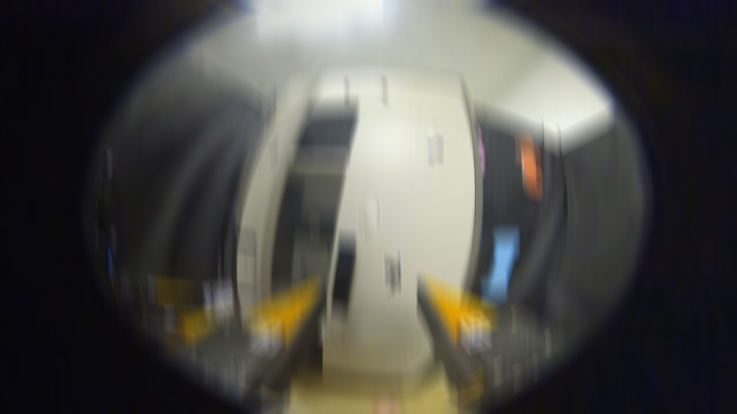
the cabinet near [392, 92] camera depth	0.371 metres
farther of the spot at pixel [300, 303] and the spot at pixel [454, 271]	the spot at pixel [454, 271]
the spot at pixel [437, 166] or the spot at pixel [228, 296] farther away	the spot at pixel [228, 296]
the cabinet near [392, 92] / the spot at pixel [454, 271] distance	0.479 metres
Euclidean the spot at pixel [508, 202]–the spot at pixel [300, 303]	0.829 metres
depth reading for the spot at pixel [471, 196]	0.314 metres
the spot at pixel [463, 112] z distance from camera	0.341 metres
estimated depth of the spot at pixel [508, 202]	0.626 metres
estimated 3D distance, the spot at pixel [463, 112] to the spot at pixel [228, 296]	0.901 metres
